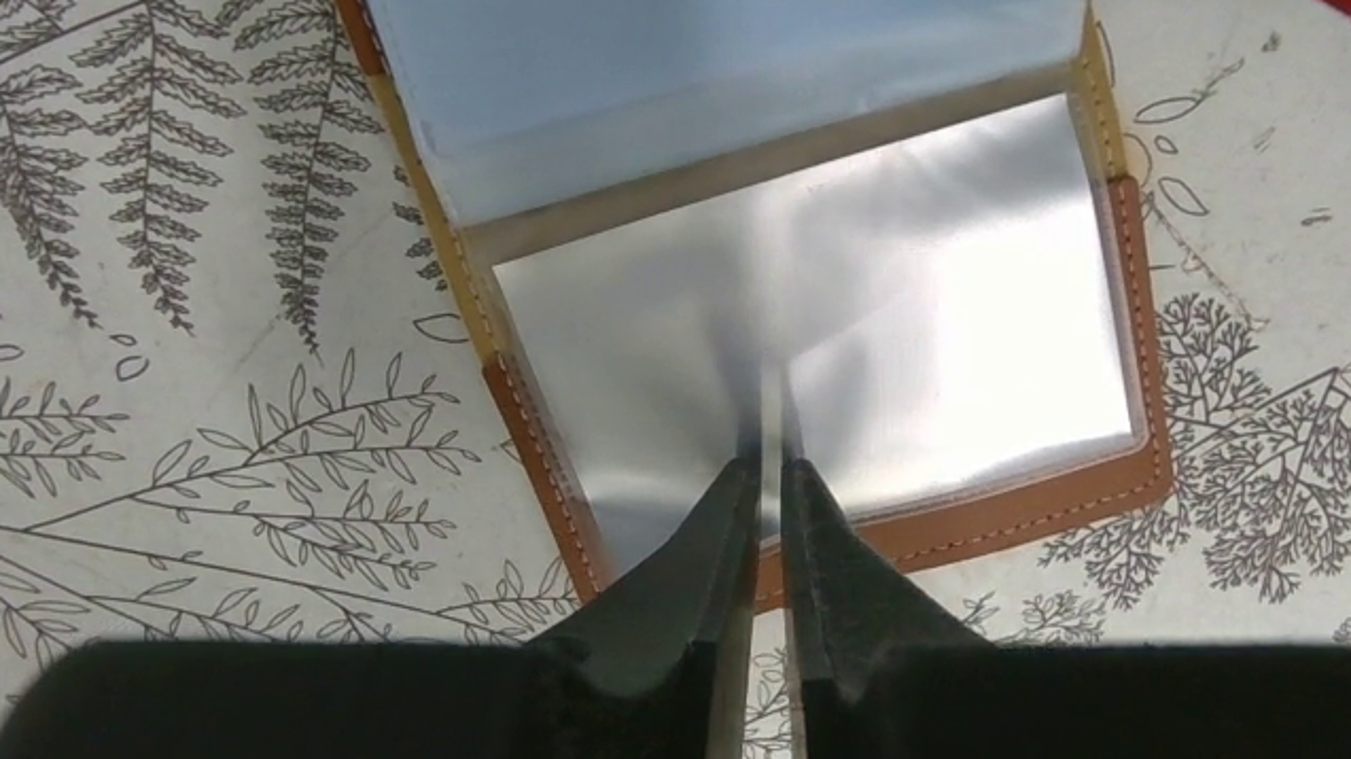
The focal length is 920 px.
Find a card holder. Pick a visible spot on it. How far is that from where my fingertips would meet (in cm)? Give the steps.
Where the fingertips would meet: at (771, 479), depth ≈ 14.9 cm
Card holder: at (889, 249), depth ≈ 14.5 cm
Ahead = object depth − fingertip depth = 14.5 − 14.9 = -0.4 cm
Right of the fingertips ≈ 1.9 cm
Down from the fingertips ≈ -3.7 cm
Total distance = √(ahead² + right² + down²) = √((-0.4)² + 1.9² + (-3.7)²) = 4.2 cm
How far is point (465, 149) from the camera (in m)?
0.131
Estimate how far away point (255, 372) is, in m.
0.138
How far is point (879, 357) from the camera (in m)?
0.150
